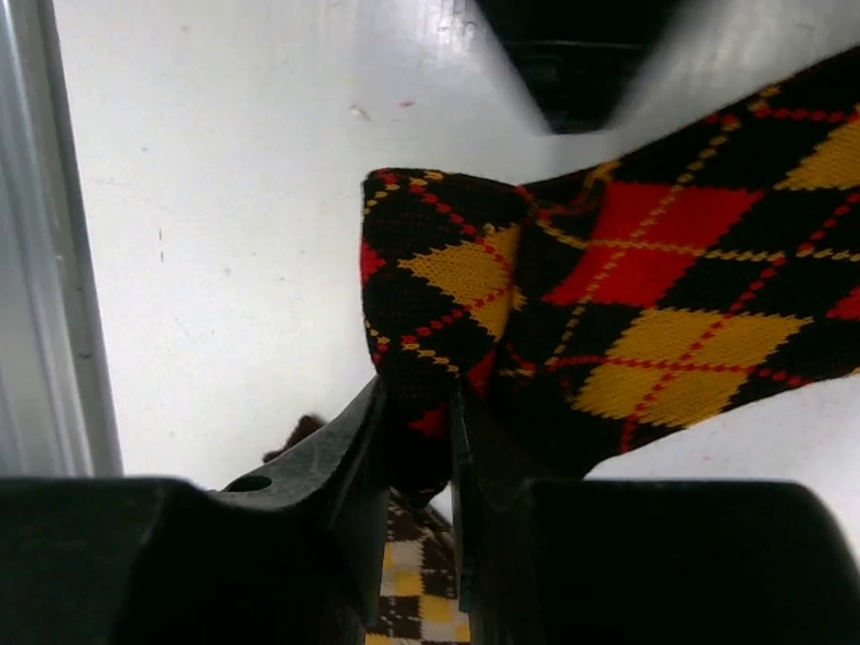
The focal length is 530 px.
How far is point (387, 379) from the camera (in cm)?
13.0
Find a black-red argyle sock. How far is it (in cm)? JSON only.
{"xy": [645, 309], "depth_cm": 14.1}
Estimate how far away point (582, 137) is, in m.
0.141
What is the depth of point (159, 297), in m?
0.193
